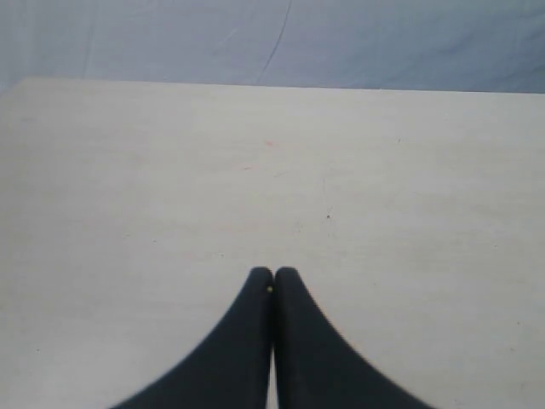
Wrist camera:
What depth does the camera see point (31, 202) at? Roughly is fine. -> 42cm
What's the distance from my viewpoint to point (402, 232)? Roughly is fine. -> 39cm
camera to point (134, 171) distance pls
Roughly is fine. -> 47cm
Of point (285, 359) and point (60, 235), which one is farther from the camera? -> point (60, 235)
